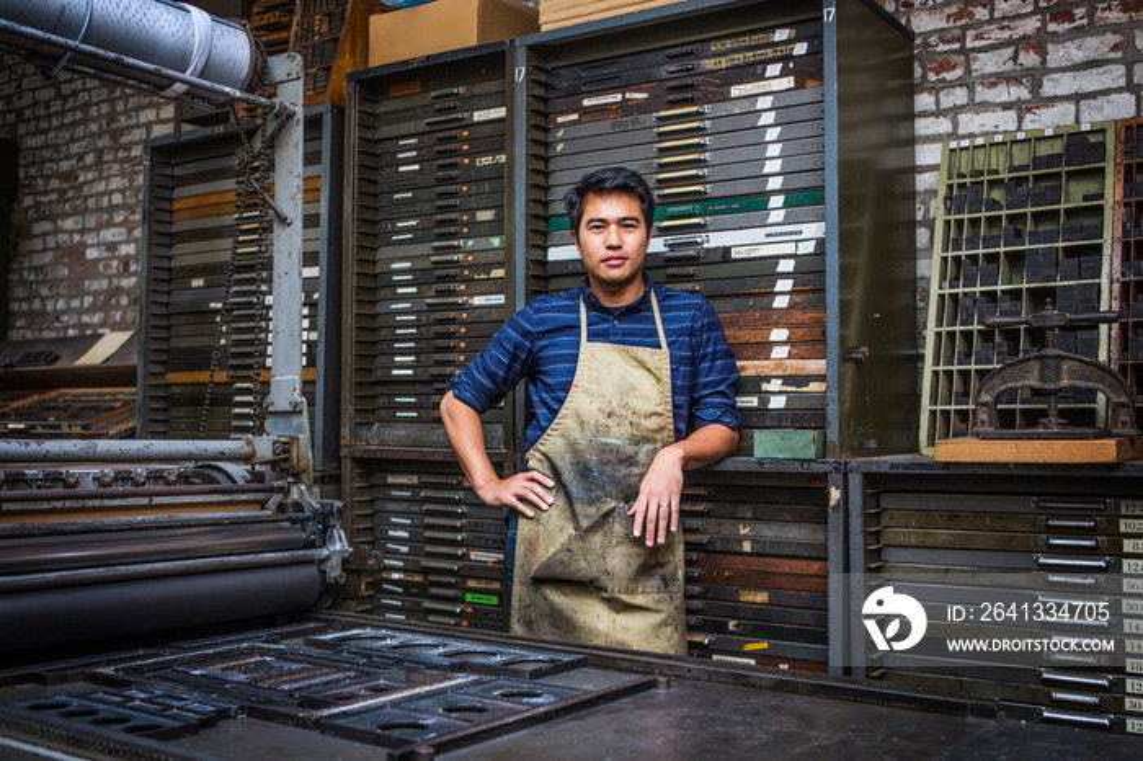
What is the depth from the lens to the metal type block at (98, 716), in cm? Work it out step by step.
Edges: (27, 700), (192, 733)
Real size across the view ≈ 21.8 cm
Size in the image = √((192 − 27)² + (733 − 700)²) = 168 px
Focal length ≈ 1060 px
Depth = focal length × real size ÷ size in the image = 1060 × 21.8 ÷ 168 = 137.5 cm
